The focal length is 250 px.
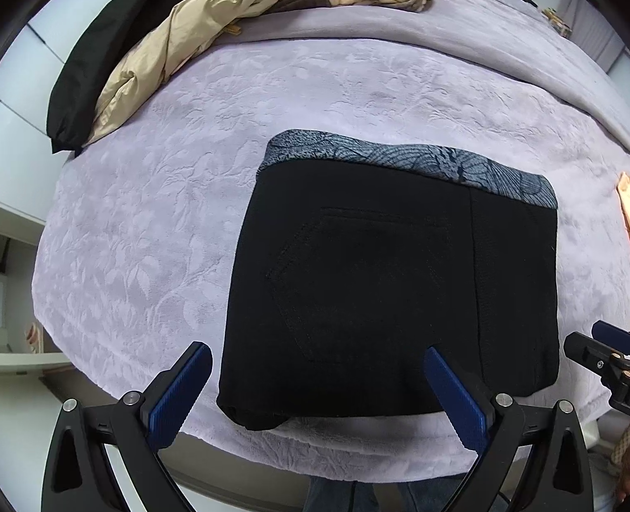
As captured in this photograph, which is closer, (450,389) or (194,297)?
(450,389)

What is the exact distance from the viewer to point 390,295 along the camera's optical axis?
0.437 feet

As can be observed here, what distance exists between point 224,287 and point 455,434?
0.811 ft

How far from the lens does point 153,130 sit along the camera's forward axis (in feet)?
0.938

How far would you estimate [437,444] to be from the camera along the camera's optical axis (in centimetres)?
15.1

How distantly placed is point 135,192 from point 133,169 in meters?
0.045

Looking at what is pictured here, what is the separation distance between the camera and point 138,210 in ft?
0.842

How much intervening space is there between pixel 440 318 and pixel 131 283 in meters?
0.302

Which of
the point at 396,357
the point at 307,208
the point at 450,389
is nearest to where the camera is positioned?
the point at 450,389

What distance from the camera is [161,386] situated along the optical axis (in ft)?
0.223

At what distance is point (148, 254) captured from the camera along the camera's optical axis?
24.2 centimetres

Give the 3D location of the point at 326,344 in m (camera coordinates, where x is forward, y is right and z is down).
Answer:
(0.125, 0.006, 0.045)

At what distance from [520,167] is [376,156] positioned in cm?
21.6

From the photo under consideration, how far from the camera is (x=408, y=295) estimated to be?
134 millimetres

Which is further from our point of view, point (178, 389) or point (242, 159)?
point (242, 159)

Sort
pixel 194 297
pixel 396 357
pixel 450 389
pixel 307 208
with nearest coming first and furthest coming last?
pixel 450 389, pixel 396 357, pixel 307 208, pixel 194 297

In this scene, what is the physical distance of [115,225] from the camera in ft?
0.847

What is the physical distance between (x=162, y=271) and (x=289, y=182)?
0.173 metres

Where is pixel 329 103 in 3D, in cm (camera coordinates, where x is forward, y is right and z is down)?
(25.5, 1.7, -17.7)

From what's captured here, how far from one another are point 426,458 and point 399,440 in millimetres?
42

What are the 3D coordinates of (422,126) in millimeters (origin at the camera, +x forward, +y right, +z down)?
(239, 120, -146)

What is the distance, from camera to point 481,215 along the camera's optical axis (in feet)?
0.521
